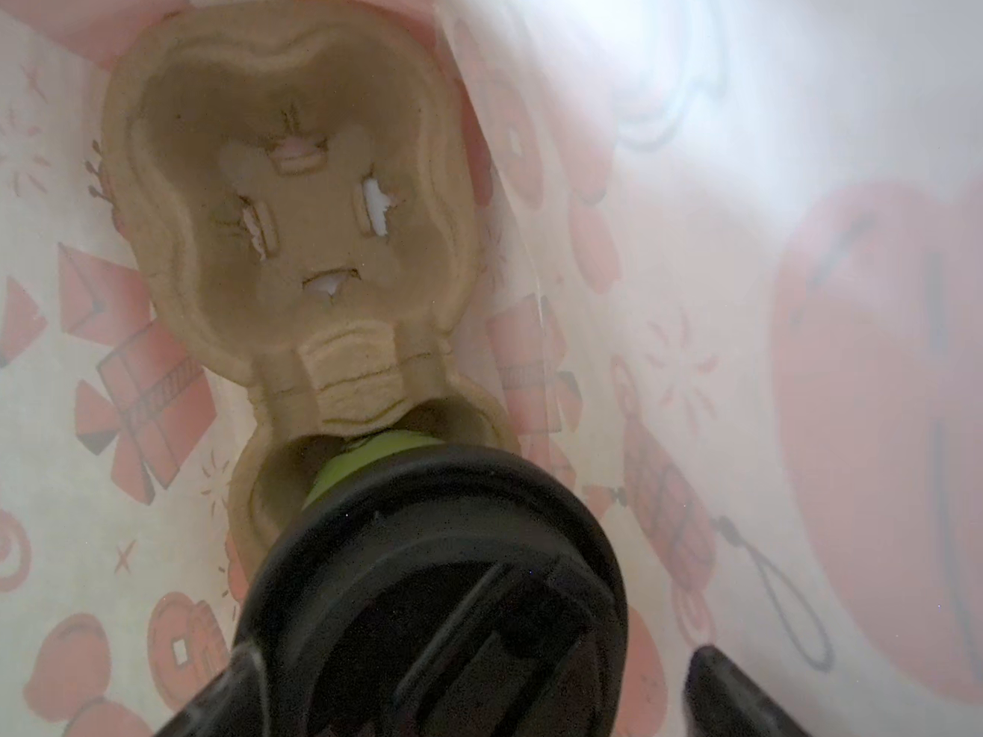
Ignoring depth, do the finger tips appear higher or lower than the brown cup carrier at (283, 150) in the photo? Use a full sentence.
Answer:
The finger tips are lower in the photo.
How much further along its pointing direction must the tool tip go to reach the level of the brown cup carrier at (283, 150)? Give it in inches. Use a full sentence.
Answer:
The forward distance from the fingertips along the gripper's pointing direction to the brown cup carrier at (283, 150) is 5.0 in.
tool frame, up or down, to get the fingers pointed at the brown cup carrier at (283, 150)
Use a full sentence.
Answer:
To aim directly at the brown cup carrier at (283, 150), the end effector must shift, in its own frame, up.
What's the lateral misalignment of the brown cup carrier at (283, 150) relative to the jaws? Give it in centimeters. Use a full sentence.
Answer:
Laterally, the brown cup carrier at (283, 150) lies away from the gripper tips by 6.3 cm left.
